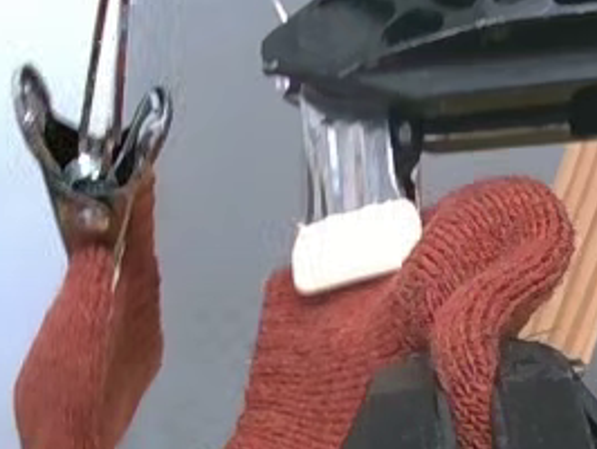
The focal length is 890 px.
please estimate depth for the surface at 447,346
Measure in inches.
3.7 inches.
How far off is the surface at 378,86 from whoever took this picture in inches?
5.0 inches.
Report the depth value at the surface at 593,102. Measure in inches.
5.0 inches.
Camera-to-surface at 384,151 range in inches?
5.2 inches.
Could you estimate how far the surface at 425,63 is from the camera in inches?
5.0 inches.
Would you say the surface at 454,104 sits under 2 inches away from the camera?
No.
